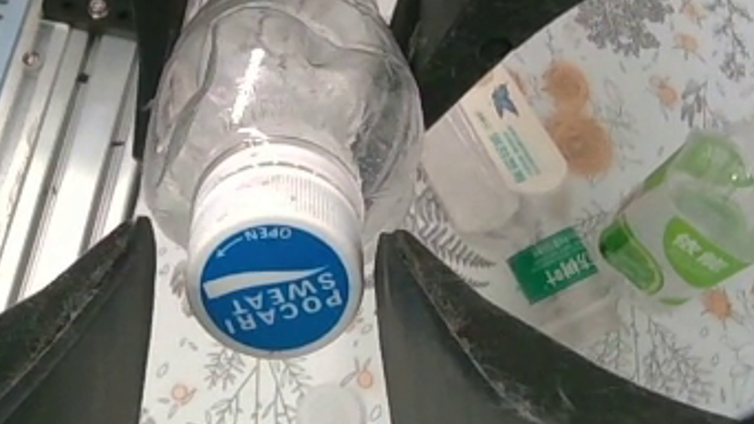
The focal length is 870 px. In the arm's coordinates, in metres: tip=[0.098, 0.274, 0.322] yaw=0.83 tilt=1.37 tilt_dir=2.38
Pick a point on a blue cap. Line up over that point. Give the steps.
Blue cap: pixel (274, 268)
Spot straight below the gripper: (263, 247)
Offset right in the image ≈ 0.000 m
Offset up in the image ≈ -0.006 m
Image right, in the arm's axes = (cos(yaw), sin(yaw)) = (cos(0.83), sin(0.83)) = (0.675, 0.738)
Image up, in the arm's axes = (-sin(yaw), cos(yaw)) = (-0.738, 0.675)
Move = offset right × image right + offset up × image up = 0.000 × (0.675, 0.738) + (-0.006) × (-0.738, 0.675) = (0.004, -0.004) m
Goal = tip + move = (0.098, 0.274) + (0.004, -0.004) = (0.102, 0.270) m
Length of the move = √(0.004² + (-0.004)²) = 0.006 m
Already lined up (within 0.02 m)? 0.006 < 0.02, so yes
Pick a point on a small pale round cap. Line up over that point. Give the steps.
Small pale round cap: pixel (329, 420)
Spot straight below the gripper: (263, 247)
Offset right in the image ≈ 0.068 m
Offset up in the image ≈ 0.031 m (measured in the arm's xy plane; from this camera angle, the point appears below the landing spot)
Image right, in the arm's axes = (cos(yaw), sin(yaw)) = (cos(0.83), sin(0.83)) = (0.675, 0.738)
Image up, in the arm's axes = (-sin(yaw), cos(yaw)) = (-0.738, 0.675)
Move = offset right × image right + offset up × image up = 0.068 × (0.675, 0.738) + 0.031 × (-0.738, 0.675) = (0.023, 0.071) m
Goal = tip + move = (0.098, 0.274) + (0.023, 0.071) = (0.121, 0.345) m
Length of the move = √(0.023² + 0.071²) = 0.075 m
Already lined up (within 0.02 m)? 0.075 ≥ 0.02, so no
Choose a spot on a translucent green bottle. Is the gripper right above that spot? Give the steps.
Translucent green bottle: pixel (711, 217)
Spot straight below the gripper: (263, 247)
Offset right in the image ≈ 0.228 m
Offset up in the image ≈ 0.105 m
Image right, in the arm's axes = (cos(yaw), sin(yaw)) = (cos(0.83), sin(0.83)) = (0.675, 0.738)
Image up, in the arm's axes = (-sin(yaw), cos(yaw)) = (-0.738, 0.675)
Move = offset right × image right + offset up × image up = 0.228 × (0.675, 0.738) + 0.105 × (-0.738, 0.675) = (0.076, 0.239) m
Goal = tip + move = (0.098, 0.274) + (0.076, 0.239) = (0.174, 0.513) m
Length of the move = √(0.076² + 0.239²) = 0.251 m
Lined up (within 0.02 m)? 0.251 ≥ 0.02, so no
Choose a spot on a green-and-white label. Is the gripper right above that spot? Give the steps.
Green-and-white label: pixel (554, 266)
Spot straight below the gripper: (263, 247)
Offset right in the image ≈ 0.179 m
Offset up in the image ≈ 0.103 m (measured in the arm's xy plane; from this camera angle, the point appears below the landing spot)
Image right, in the arm's axes = (cos(yaw), sin(yaw)) = (cos(0.83), sin(0.83)) = (0.675, 0.738)
Image up, in the arm's axes = (-sin(yaw), cos(yaw)) = (-0.738, 0.675)
Move = offset right × image right + offset up × image up = 0.179 × (0.675, 0.738) + 0.103 × (-0.738, 0.675) = (0.045, 0.202) m
Goal = tip + move = (0.098, 0.274) + (0.045, 0.202) = (0.143, 0.476) m
Length of the move = √(0.045² + 0.202²) = 0.207 m
Lined up (within 0.02 m)? 0.207 ≥ 0.02, so no
